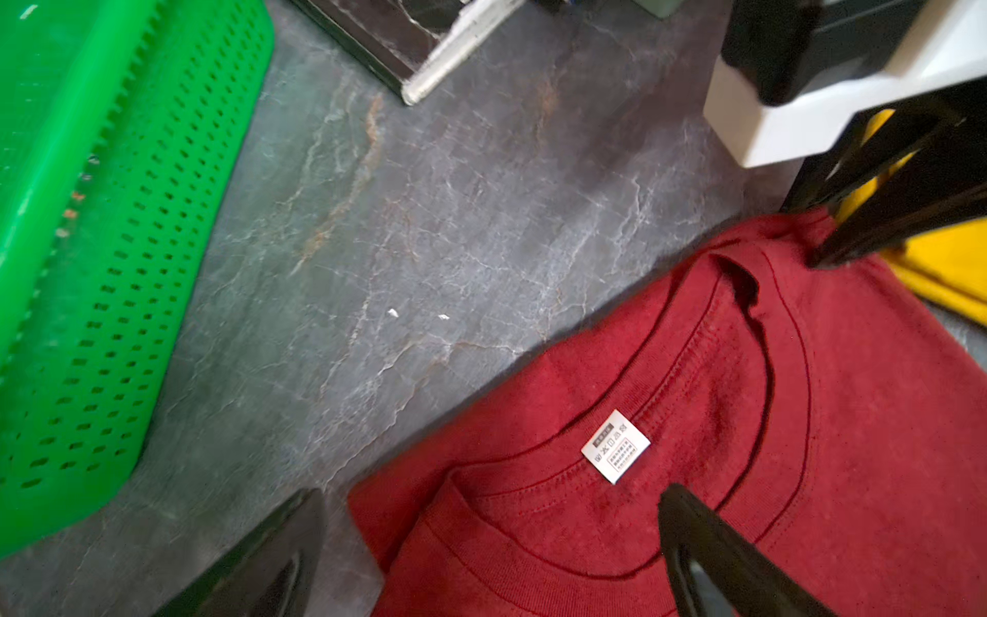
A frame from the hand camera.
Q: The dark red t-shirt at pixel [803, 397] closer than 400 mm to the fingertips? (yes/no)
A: yes
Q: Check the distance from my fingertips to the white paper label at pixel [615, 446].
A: 0.088 m
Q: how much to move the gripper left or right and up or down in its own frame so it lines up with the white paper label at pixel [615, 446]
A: right: 0.058 m, down: 0.039 m
